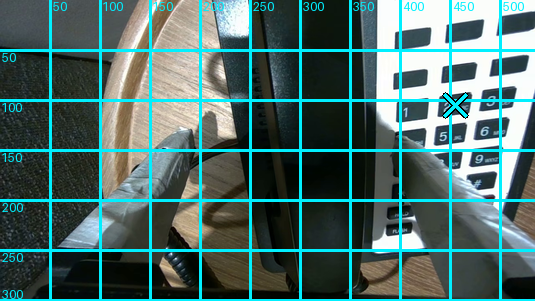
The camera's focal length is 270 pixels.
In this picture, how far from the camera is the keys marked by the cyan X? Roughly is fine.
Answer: 0.13 m
